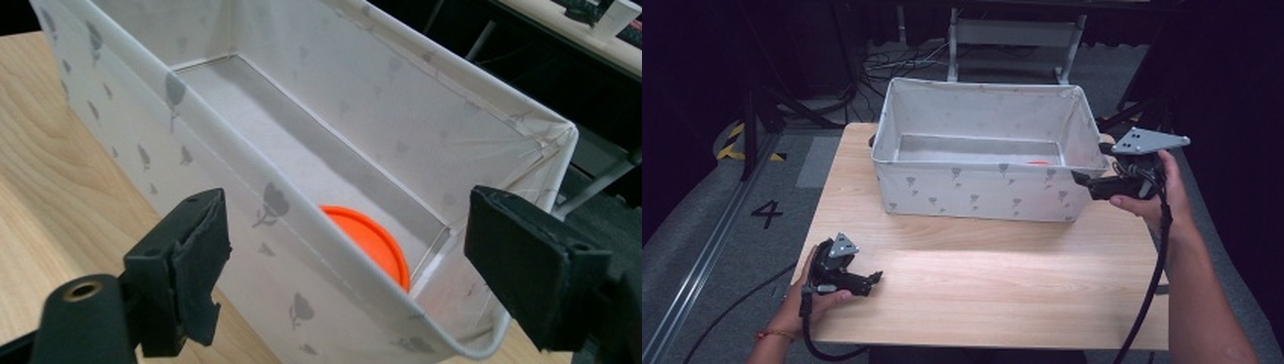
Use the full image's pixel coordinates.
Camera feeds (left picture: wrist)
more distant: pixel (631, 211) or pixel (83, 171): pixel (631, 211)
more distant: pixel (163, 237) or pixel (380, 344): pixel (380, 344)
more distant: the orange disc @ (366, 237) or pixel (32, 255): the orange disc @ (366, 237)
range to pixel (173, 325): 66 mm
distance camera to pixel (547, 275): 68 mm
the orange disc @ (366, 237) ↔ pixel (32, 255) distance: 325 mm
